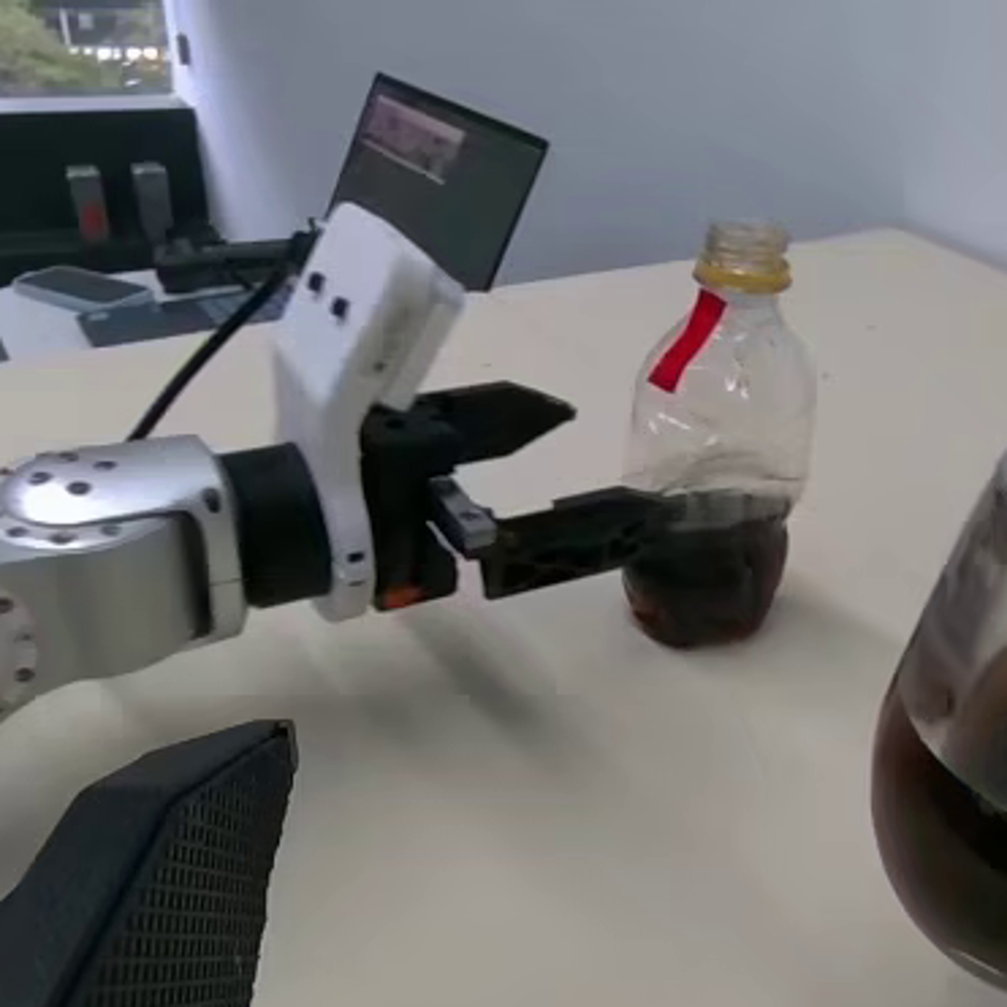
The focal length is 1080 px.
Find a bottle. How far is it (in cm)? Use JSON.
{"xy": [723, 427], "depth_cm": 36.6}
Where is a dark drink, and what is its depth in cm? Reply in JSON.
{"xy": [698, 584], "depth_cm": 39.6}
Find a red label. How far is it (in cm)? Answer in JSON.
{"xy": [709, 305], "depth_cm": 35.2}
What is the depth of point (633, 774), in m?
0.357
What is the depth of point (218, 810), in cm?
8.3
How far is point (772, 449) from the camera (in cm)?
37.3
